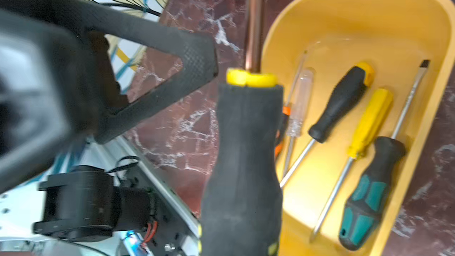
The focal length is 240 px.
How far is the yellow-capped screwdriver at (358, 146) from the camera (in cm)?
22.6
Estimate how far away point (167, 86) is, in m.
0.10
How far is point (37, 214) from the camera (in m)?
0.28
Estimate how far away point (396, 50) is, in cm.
24.5
